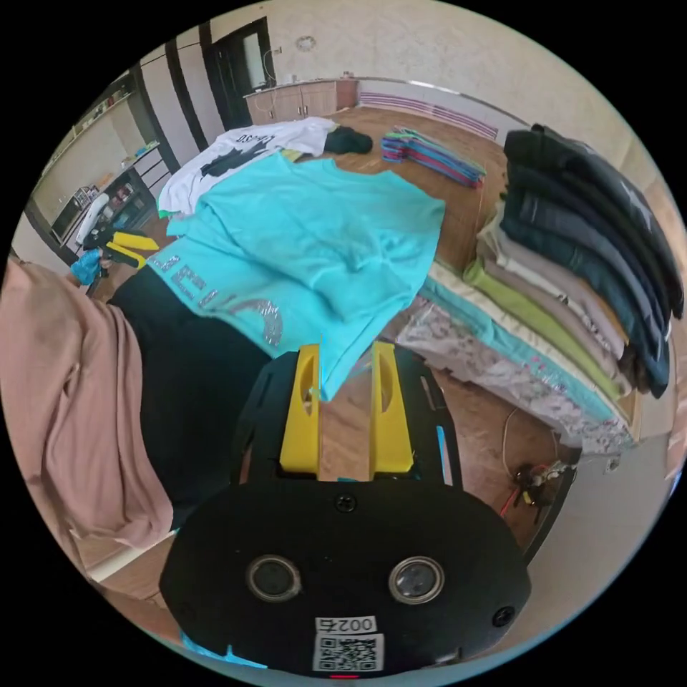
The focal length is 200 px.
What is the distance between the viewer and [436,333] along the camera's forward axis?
52.4cm

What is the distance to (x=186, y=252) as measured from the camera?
0.334m

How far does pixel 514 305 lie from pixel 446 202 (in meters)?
0.372

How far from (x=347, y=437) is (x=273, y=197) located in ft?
3.061

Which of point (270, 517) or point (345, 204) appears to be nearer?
point (270, 517)

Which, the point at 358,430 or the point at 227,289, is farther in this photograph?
the point at 358,430

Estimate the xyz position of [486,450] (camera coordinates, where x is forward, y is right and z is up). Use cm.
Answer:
(79.8, 73.0, -53.8)

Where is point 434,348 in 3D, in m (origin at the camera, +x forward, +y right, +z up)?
(0.603, 0.286, -0.006)

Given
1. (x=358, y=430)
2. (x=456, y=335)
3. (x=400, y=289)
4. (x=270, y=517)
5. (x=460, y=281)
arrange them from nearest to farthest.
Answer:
1. (x=270, y=517)
2. (x=400, y=289)
3. (x=460, y=281)
4. (x=456, y=335)
5. (x=358, y=430)

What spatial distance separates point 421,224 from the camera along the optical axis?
1.257 ft

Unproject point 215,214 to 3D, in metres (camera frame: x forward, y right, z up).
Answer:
(0.376, -0.329, 0.332)

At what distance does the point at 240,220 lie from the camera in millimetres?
379

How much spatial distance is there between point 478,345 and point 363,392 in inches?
22.56

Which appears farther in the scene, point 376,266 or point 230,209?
point 230,209

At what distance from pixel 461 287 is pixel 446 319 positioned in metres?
0.099

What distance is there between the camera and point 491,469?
0.762m

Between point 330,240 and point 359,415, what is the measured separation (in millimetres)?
747

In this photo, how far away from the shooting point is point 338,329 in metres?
0.263

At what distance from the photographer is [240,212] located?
38.8 centimetres

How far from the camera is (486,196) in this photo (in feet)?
1.638

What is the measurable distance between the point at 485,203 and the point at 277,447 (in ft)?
2.757

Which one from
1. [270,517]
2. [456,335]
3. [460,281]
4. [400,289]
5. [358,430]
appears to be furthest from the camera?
[358,430]

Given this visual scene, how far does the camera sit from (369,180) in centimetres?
46.0
